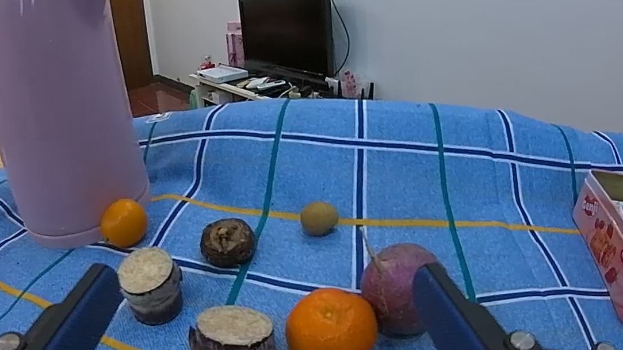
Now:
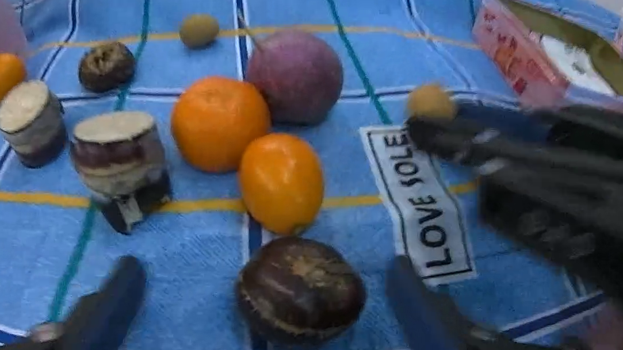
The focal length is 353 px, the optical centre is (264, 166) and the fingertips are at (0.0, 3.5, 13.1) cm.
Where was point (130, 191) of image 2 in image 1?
out of view
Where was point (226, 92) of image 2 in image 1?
[342, 310]
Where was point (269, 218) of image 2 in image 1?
out of view
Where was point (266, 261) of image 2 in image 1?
out of view
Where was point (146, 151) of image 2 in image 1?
out of view
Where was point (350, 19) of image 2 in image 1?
[461, 212]
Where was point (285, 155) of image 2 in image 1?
out of view
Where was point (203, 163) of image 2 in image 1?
out of view
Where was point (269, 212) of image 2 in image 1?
out of view
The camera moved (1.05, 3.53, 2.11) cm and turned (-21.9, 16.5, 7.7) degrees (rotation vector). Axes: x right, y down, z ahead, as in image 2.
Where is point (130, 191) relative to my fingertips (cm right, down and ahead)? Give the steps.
Match in image 1: out of view, so can't triangulate
Depth by eye ≈ 13.5 cm
Right of the camera ≈ -5.4 cm
Down from the camera ≈ 1.0 cm
Offset = (right, down, depth) − fingertips = (-5.4, 1.0, 13.5) − (0.0, 3.5, 13.1) = (-5.4, -2.5, 0.4) cm
If I closed now, would that point be between the fingertips? no
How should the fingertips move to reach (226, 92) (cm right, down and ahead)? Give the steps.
Match in image 1: (342, 310)
Lens distortion: too large to triangulate
Depth by eye ≈ 15.4 cm
Right of the camera = (x − centre x) × depth / focal length = (226 − 264) × 15.4 / 353 = -1.7 cm
Down from the camera = (y − centre y) × depth / focal length = (92 − 166) × 15.4 / 353 = -3.2 cm
Offset = (right, down, depth) − fingertips = (-1.7, -3.2, 15.4) − (0.0, 3.5, 13.1) = (-1.7, -6.7, 2.3) cm
If I closed now, would that point be between the fingertips? no
